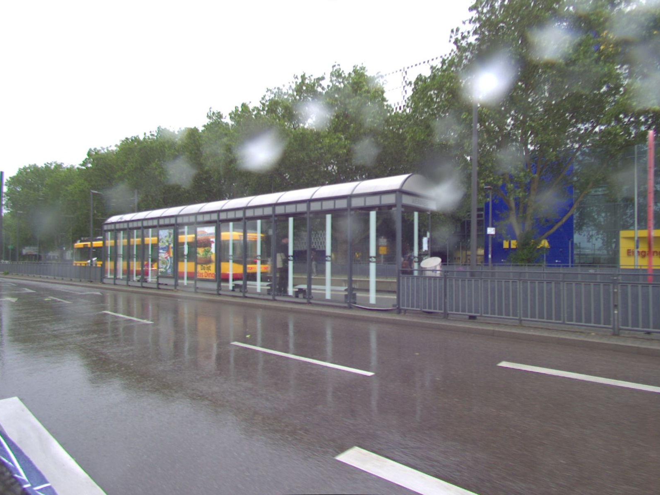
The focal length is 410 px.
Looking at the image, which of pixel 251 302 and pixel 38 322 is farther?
pixel 251 302

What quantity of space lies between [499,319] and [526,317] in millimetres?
578

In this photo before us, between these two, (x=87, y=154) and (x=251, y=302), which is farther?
(x=87, y=154)

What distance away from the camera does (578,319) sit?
6654mm

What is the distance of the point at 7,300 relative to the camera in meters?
14.6

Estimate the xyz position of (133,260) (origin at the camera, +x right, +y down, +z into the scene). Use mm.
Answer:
(-8379, 514, 17632)

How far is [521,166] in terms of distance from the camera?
24.8m

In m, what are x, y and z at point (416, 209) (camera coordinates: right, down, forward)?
(2.26, -0.97, 10.73)

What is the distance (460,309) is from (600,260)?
4968cm

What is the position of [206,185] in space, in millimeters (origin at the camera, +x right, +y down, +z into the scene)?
(-14867, -7334, 49957)

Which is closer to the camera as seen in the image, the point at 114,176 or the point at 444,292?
the point at 444,292

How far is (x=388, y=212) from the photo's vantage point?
437 inches

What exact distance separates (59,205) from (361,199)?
8197 centimetres

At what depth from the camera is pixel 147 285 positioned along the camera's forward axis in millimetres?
16632

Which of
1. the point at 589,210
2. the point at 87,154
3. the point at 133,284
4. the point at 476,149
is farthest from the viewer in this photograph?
the point at 87,154

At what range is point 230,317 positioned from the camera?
12630mm

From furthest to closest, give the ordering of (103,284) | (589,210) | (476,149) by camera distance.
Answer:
1. (589,210)
2. (103,284)
3. (476,149)

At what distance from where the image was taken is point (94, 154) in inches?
2209

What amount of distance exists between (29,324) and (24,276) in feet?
79.2

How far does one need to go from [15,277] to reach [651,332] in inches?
1437

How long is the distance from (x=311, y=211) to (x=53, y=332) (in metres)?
6.09

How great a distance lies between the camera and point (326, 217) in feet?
41.9

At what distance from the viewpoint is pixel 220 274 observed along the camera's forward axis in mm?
13537
